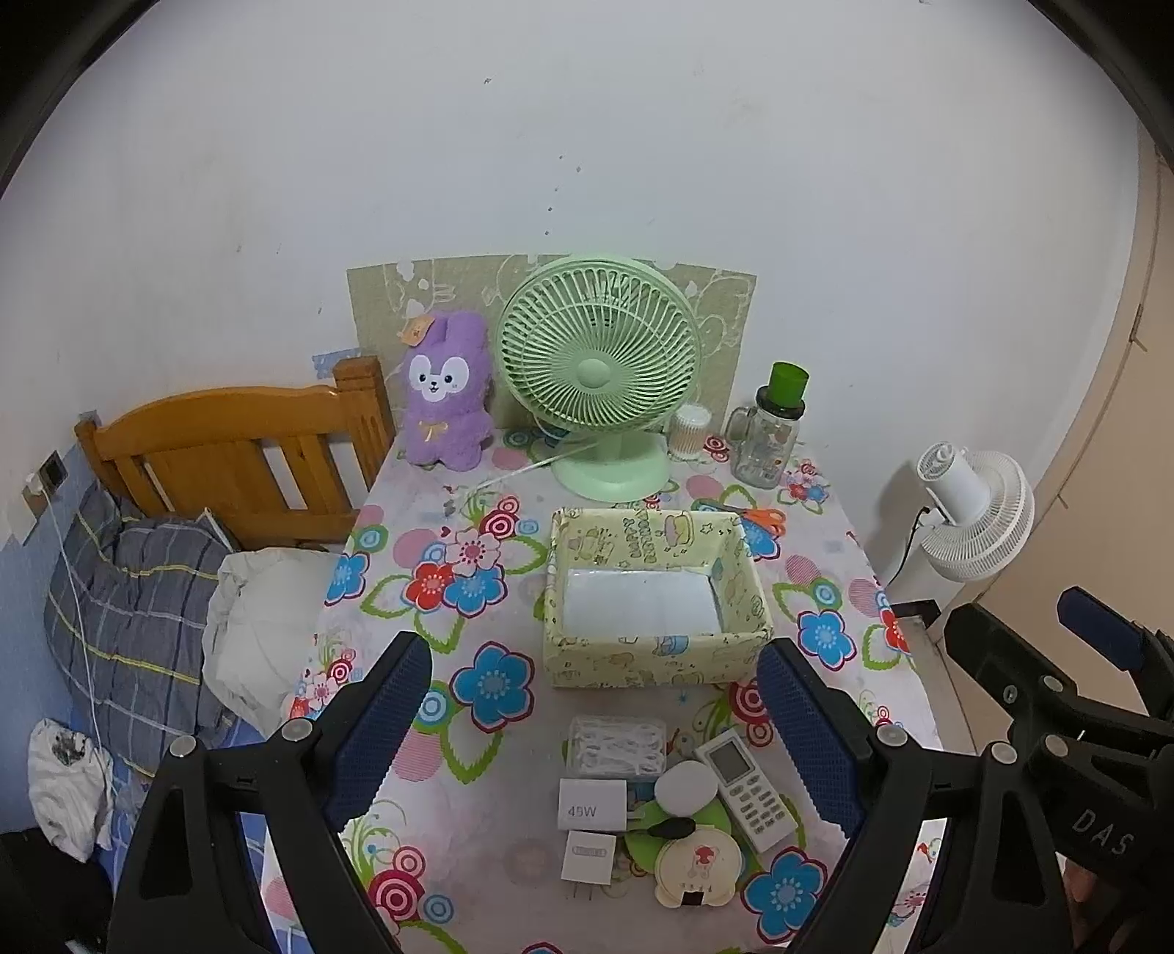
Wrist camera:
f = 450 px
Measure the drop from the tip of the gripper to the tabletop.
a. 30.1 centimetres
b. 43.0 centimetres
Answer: a
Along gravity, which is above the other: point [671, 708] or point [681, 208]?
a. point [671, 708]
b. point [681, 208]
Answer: b
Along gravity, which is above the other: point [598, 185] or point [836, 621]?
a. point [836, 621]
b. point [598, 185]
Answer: b
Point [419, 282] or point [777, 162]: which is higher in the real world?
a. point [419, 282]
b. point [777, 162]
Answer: b
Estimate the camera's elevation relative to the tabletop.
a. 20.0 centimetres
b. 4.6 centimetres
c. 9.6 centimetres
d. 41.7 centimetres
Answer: d
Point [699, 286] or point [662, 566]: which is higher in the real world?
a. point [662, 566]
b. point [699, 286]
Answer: b
